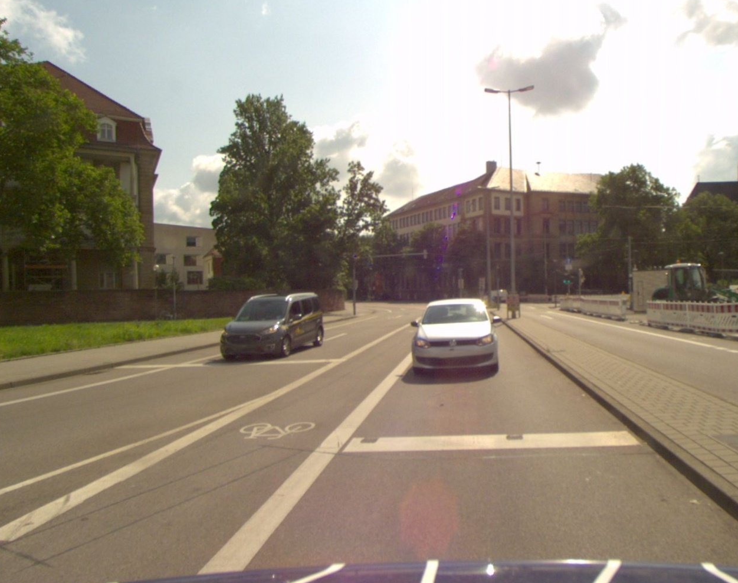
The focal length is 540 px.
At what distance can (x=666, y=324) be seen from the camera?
20.1m

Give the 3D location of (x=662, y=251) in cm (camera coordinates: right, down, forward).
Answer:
(4307, -581, 7399)

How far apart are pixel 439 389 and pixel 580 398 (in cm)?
251

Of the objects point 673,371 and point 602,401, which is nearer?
point 602,401

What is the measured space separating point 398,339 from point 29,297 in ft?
94.0

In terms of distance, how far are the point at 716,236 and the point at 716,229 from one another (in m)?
1.18

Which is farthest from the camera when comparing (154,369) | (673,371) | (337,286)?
(337,286)

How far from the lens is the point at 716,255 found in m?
73.7

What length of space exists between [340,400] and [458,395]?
1943 mm

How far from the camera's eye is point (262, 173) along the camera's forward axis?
55633 millimetres

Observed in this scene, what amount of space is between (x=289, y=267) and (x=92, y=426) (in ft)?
142

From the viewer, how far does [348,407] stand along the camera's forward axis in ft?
27.3

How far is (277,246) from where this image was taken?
51973mm

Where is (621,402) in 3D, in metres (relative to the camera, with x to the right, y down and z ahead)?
(3.37, 1.47, 6.78)

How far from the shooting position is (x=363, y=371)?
12.2 meters

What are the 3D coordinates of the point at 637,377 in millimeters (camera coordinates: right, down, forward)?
(4491, 1446, 8465)

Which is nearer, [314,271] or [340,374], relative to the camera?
[340,374]

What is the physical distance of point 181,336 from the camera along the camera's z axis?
23991 mm

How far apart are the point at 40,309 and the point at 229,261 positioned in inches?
1566

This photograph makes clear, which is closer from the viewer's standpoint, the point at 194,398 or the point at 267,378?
the point at 194,398

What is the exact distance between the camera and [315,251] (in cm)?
5110

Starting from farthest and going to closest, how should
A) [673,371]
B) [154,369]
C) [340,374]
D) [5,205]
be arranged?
[5,205], [154,369], [340,374], [673,371]

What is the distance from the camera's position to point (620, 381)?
27.2ft
